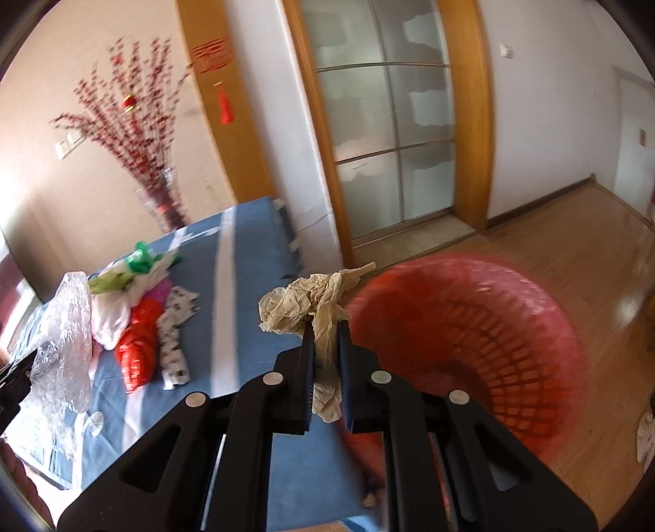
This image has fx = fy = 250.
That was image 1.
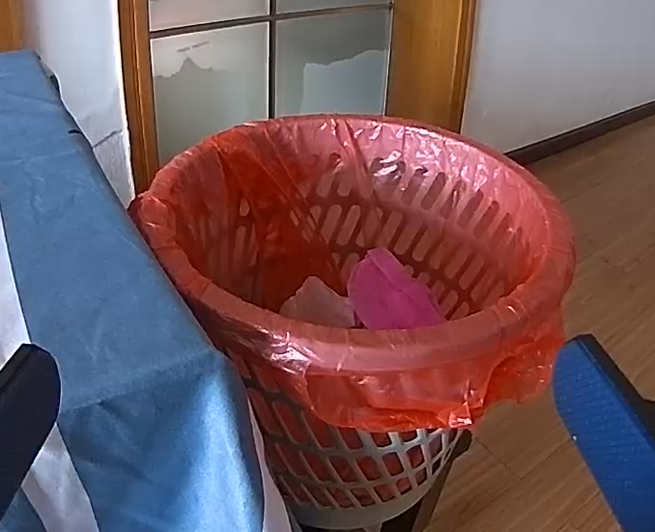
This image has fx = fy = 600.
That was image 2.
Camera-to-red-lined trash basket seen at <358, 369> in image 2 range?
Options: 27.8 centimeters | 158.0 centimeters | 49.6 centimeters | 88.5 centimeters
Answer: 27.8 centimeters
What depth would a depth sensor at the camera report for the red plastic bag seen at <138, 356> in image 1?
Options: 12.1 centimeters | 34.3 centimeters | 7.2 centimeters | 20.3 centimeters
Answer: 20.3 centimeters
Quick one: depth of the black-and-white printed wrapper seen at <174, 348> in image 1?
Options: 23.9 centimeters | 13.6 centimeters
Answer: 23.9 centimeters
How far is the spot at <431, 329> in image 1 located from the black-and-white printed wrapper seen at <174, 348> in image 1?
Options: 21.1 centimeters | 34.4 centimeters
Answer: 34.4 centimeters
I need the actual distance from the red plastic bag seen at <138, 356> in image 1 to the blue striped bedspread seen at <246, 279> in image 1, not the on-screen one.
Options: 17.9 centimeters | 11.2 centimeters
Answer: 17.9 centimeters
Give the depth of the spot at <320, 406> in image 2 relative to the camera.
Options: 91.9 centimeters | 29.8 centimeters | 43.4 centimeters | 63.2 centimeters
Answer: 29.8 centimeters
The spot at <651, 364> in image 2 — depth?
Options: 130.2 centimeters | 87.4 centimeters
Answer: 130.2 centimeters
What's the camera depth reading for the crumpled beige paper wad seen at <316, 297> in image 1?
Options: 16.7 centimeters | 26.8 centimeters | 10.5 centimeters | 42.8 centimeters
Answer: 10.5 centimeters
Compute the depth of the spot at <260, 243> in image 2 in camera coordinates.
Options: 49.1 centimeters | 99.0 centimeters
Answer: 49.1 centimeters
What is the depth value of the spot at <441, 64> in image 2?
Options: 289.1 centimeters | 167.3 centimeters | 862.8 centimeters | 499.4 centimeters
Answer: 167.3 centimeters
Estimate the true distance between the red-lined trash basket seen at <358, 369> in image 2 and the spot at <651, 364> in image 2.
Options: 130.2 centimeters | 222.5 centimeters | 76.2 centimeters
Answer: 130.2 centimeters
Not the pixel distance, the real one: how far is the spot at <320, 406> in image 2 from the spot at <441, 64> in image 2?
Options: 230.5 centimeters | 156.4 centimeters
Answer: 156.4 centimeters
